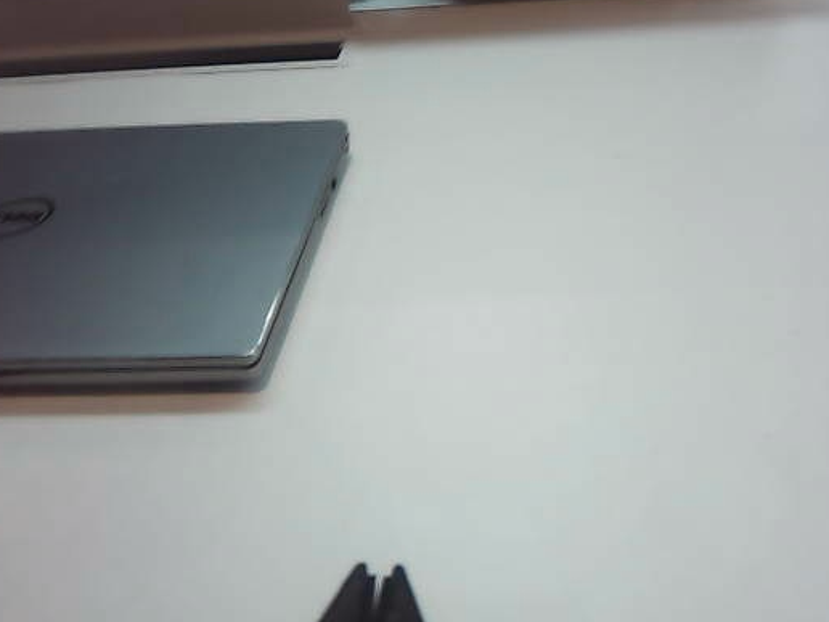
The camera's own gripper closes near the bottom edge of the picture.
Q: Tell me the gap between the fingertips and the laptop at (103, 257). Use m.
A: The gap from the gripper tips to the laptop at (103, 257) is around 0.309 m.
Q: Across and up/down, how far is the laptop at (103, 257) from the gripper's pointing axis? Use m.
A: The alignment correction needed for the laptop at (103, 257) in the tool frame is 0.163 m left and 0.081 m down.
